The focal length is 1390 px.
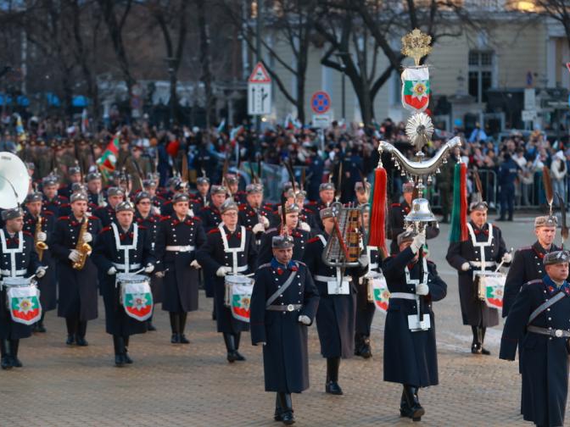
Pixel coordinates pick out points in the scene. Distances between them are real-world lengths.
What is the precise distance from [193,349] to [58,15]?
35.5m

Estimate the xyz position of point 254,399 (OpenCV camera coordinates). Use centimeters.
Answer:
(-30, 183, 1361)

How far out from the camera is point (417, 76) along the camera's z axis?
1298 centimetres

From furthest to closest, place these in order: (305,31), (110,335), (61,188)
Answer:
(305,31)
(61,188)
(110,335)

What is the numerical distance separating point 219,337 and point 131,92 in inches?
1338

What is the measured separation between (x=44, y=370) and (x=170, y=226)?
9.40 ft

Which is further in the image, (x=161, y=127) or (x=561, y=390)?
(x=161, y=127)

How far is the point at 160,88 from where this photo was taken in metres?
69.7

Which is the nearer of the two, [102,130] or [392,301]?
[392,301]

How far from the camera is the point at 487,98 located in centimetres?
5408

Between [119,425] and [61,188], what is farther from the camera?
[61,188]

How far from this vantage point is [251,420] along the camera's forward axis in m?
12.6

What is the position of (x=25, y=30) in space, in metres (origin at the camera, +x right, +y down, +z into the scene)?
(-9.63, -6.80, 51.52)

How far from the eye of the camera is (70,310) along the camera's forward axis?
1692 cm

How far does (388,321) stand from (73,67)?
41.9 m

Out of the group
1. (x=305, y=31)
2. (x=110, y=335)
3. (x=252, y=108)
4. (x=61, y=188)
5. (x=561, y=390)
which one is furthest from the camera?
(x=305, y=31)

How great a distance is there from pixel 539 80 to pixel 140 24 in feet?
55.3

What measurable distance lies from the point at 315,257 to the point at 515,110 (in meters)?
37.6

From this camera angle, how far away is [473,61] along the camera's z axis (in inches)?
2345

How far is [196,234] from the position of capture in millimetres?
17456

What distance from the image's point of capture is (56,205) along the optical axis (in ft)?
66.9

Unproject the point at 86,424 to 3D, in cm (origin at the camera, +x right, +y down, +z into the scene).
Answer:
(-178, 189, 1242)

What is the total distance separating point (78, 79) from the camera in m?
61.5
